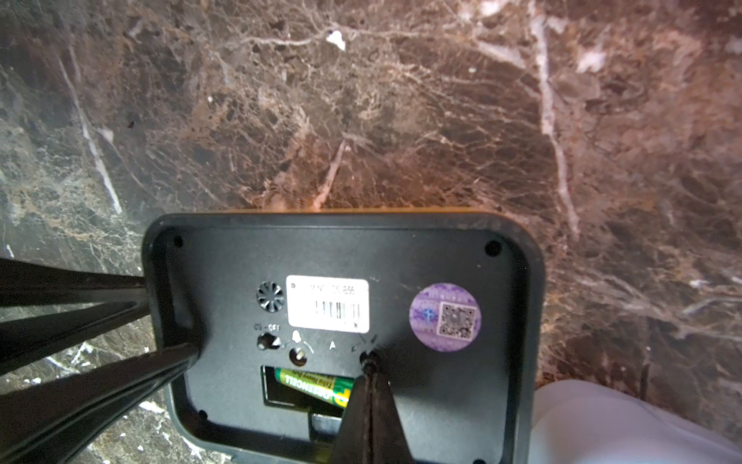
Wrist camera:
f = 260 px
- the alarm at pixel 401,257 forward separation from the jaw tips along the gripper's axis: 11 mm
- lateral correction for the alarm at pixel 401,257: right
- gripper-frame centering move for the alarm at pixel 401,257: 10 mm to the right; 44 mm up
